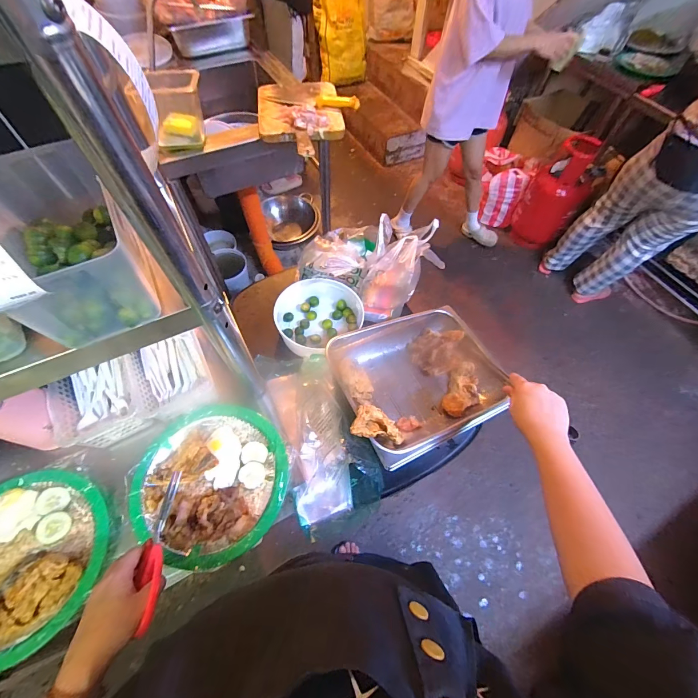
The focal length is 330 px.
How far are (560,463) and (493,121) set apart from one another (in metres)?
1.562

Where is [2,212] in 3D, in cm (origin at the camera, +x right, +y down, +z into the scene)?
(-38.8, -15.3, 37.2)

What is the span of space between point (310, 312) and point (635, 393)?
164.4cm

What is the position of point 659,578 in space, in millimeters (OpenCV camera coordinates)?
(1580, 1167, 1690)

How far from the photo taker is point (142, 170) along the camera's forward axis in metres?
0.276

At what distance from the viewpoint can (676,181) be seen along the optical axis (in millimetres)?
1183

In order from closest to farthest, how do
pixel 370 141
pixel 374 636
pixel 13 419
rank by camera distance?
pixel 374 636 < pixel 13 419 < pixel 370 141

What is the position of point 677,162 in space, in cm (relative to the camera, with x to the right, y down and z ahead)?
(115.0, -65.4, 116.4)

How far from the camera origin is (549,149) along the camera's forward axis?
1774mm

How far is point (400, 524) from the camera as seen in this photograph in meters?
1.234

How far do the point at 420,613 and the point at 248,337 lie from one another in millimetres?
682

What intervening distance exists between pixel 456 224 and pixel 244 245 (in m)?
1.267

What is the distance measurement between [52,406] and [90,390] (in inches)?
2.54

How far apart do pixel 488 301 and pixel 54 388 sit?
1835mm

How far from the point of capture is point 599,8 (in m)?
1.419

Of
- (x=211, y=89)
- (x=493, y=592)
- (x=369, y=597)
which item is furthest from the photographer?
(x=211, y=89)

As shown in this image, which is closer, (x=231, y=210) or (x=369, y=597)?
(x=369, y=597)

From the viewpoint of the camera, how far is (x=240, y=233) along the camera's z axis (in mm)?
1825

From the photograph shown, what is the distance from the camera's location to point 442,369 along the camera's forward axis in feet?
2.270

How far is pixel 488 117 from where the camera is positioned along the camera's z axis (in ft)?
4.613

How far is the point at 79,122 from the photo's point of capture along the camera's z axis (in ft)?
0.743

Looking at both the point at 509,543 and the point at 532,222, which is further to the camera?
the point at 532,222

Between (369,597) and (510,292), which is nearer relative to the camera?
(369,597)
